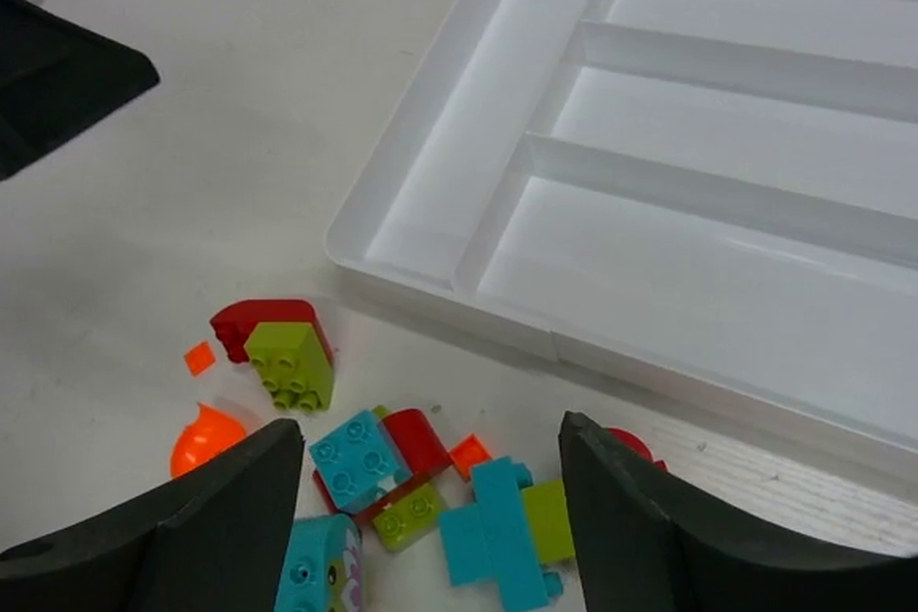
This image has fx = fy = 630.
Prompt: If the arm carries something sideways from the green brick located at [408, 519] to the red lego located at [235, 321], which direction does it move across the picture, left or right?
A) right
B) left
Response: B

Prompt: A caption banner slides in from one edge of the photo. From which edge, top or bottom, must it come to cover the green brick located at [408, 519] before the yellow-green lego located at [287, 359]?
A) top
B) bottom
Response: B

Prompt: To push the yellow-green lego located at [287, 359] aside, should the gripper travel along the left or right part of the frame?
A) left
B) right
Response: A

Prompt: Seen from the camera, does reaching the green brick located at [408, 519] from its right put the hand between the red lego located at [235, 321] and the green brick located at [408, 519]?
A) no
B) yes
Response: A

